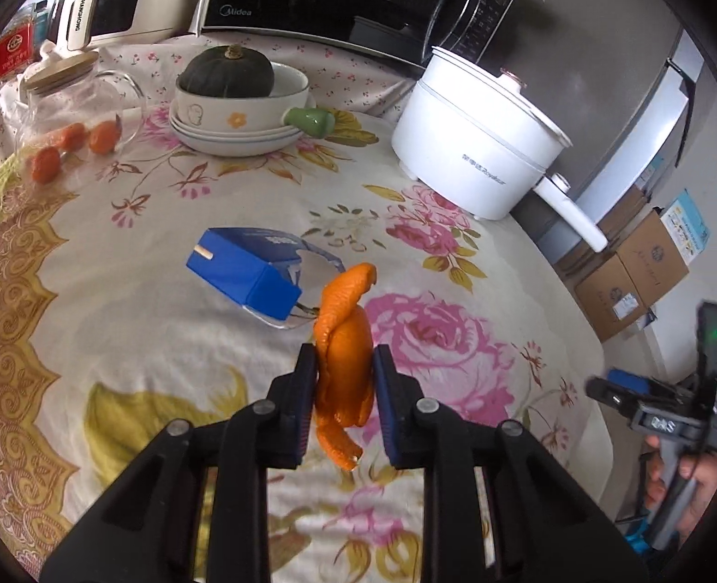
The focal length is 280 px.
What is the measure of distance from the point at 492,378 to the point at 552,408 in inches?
3.83

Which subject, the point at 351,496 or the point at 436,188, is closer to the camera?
the point at 351,496

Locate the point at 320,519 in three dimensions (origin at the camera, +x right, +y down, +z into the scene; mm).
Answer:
(-20, 131, 123)

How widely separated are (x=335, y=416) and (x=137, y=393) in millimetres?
120

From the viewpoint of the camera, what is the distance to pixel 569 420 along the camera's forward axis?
226mm

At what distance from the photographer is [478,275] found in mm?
293

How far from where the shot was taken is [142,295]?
150 millimetres

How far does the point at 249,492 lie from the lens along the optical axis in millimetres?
44

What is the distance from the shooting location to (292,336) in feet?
0.60

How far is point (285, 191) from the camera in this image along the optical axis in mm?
251

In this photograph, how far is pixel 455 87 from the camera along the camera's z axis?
246 mm

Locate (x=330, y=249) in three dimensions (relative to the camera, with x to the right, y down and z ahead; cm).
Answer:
(-2.3, -3.5, 23.2)

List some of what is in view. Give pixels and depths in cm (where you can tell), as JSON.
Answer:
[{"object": "white electric pot", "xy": [477, 149], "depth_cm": 27.5}, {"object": "floral tablecloth", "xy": [126, 315], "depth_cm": 13.8}, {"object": "dark squash", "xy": [228, 75], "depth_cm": 18.4}, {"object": "orange peel", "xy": [345, 343], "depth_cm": 10.3}, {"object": "torn blue cardboard box", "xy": [246, 273]}, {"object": "glass jar", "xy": [75, 107]}]

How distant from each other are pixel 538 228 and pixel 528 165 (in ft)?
0.97

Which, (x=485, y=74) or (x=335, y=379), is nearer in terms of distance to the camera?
(x=335, y=379)

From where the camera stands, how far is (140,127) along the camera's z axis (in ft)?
0.74

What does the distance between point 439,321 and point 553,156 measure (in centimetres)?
27.1

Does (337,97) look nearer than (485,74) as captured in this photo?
No
